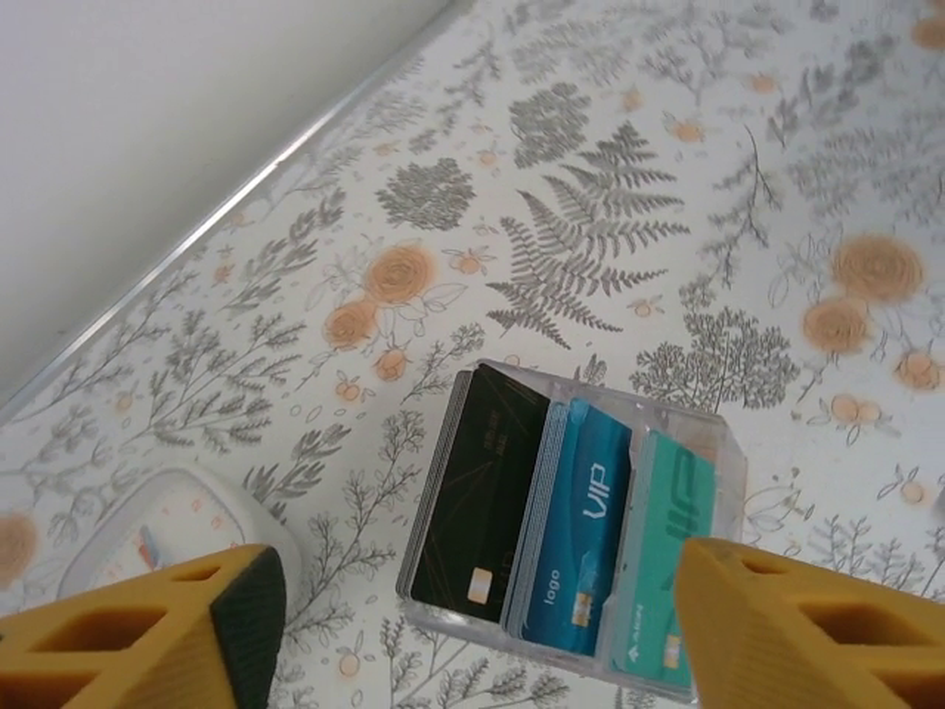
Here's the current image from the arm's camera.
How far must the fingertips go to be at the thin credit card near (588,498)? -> ~13.8 cm
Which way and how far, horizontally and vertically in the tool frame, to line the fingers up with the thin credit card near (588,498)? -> right: 4.4 cm; down: 7.3 cm
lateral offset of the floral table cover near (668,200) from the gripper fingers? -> right: 11.0 cm
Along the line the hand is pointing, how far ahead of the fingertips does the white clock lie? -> ~13.6 cm
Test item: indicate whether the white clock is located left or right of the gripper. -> left
